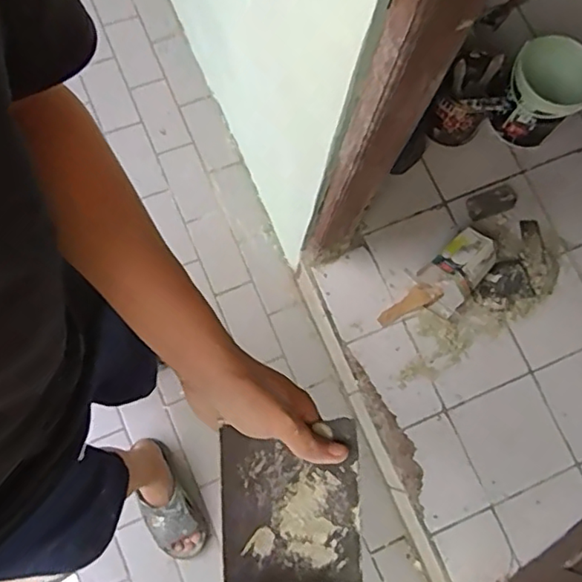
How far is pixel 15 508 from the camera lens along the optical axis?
0.516 meters

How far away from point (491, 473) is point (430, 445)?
0.142 metres

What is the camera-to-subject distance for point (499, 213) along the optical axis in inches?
55.19

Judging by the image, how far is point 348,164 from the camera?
0.872 metres

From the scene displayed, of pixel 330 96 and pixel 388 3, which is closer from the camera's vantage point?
pixel 388 3

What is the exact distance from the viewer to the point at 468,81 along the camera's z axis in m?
1.367

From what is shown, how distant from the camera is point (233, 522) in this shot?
1.551 ft

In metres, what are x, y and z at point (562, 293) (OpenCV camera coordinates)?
(0.625, 0.006, 1.362)

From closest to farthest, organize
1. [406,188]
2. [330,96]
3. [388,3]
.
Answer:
[388,3] → [330,96] → [406,188]

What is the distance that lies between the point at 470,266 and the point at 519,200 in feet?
0.856

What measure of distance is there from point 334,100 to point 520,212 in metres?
0.774

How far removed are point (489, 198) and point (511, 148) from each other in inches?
6.50

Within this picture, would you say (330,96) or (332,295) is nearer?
(330,96)

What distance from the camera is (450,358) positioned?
1298 mm

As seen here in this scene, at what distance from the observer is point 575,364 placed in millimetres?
1325

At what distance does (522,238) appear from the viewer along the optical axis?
1387 millimetres

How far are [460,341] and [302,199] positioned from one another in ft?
1.678

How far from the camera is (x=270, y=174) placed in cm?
151.0

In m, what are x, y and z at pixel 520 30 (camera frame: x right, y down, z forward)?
(0.597, -0.679, 1.563)

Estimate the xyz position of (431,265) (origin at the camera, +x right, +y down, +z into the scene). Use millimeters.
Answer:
(313, -57, 1318)

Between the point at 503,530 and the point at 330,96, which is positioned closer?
the point at 330,96

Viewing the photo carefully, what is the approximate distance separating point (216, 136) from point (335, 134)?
30.32 inches

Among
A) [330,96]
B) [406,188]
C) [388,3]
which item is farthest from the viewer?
[406,188]
